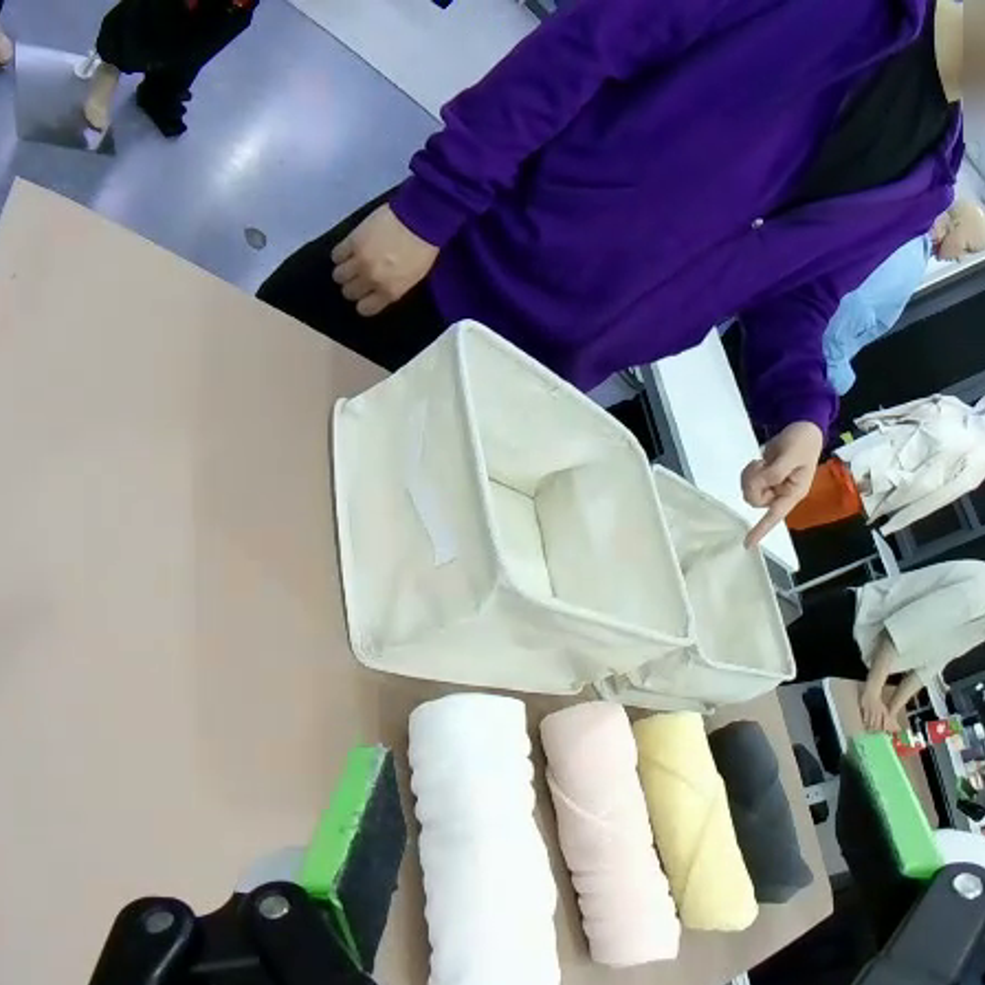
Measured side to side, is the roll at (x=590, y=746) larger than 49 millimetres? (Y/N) Y
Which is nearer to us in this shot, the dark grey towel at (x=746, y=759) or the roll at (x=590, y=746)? roll
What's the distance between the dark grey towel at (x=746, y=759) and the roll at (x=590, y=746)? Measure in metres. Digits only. 0.335
